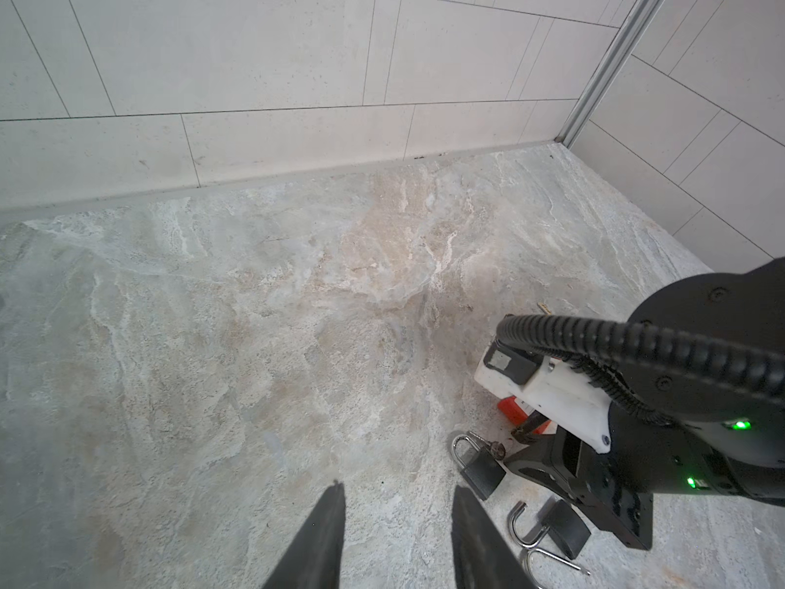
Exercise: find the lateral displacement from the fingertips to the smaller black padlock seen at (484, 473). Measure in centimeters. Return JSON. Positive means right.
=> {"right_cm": 7.9}
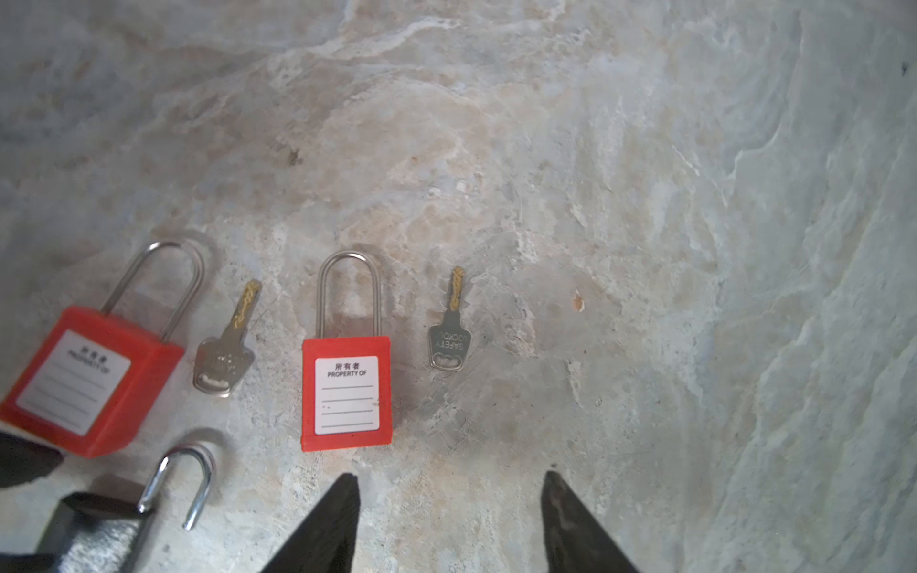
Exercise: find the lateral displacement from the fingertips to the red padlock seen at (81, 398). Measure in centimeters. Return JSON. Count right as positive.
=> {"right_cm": -14.1}
